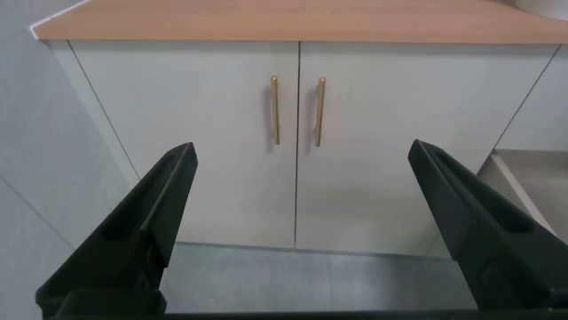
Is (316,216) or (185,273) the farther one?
(185,273)

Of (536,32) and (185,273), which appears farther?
(185,273)

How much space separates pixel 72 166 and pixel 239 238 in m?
0.481

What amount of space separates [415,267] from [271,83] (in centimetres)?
83.1

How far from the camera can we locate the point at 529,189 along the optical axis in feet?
2.218

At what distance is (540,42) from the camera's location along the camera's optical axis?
0.435 metres

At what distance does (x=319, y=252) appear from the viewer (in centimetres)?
100.8

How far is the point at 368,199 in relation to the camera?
2.381 ft

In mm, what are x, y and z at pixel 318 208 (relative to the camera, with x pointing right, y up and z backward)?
(89, -120, -759)

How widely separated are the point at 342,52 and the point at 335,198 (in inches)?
15.00

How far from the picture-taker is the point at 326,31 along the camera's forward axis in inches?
16.94

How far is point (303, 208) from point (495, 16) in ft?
1.820

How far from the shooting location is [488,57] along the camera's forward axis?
0.453m

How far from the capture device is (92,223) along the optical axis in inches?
23.96

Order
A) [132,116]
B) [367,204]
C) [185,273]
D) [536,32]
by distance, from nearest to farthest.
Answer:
[536,32] → [132,116] → [367,204] → [185,273]

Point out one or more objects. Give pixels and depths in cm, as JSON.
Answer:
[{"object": "cabinet doors", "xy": [222, 160], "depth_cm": 65.0}]

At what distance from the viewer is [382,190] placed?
699 millimetres

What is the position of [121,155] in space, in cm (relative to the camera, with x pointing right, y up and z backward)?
(-36.8, 1.6, -65.2)
